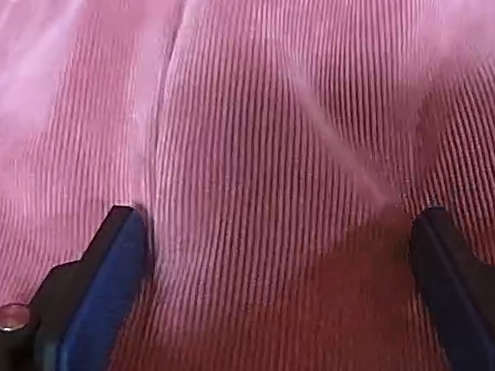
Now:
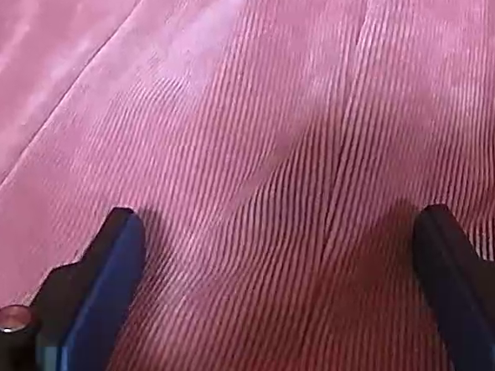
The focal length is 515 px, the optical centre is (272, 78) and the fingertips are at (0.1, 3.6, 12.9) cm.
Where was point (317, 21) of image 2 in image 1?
[140, 29]
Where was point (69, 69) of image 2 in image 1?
out of view
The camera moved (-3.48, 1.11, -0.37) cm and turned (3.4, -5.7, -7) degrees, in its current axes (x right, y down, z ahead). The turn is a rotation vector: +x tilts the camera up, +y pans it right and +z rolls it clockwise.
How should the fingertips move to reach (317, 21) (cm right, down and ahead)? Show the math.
In image 1: (140, 29)
Lens distortion: small
With the camera's turn undone = (140, 29) rotated by (-3.4, 5.7, 7) degrees = (199, 48)
Shift in x = 199 - 317 = -118 px
Pixels from centre = 199 - 272 = -73 px
Depth = (focal length · move right - pixels from centre · move ahead) / shift = (515 · (-3.48) - (-73) · (-0.37)) / (-118) = (-1792.2 - 27.01) / (-118) = -1819.21 / (-118) = 15.4 cm
Right of the camera = (x - centre x) · depth / focal length = (317 - 272) · 15.4 / 515 = 1.3 cm
Down from the camera = (y - centre y) · depth / focal length = (21 - 78) · 15.4 / 515 = -1.7 cm
From the fingertips = (right, down, depth) - fingertips = (1.3, -1.7, 15.4) - (0.1, 3.6, 12.9) = (1.2, -5.3, 2.5) cm
Would closing now pinch that exact spot? no
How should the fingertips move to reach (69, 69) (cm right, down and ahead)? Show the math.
In image 1: out of view, so can't triangulate
Depth by eye ≈ 16.2 cm
Right of the camera ≈ -6.8 cm
Down from the camera ≈ -0.3 cm
From the fingertips = (right, down, depth) - fingertips = (-6.8, -0.3, 16.2) - (0.1, 3.6, 12.9) = (-6.9, -3.9, 3.3) cm
Would closing now pinch that exact spot? no
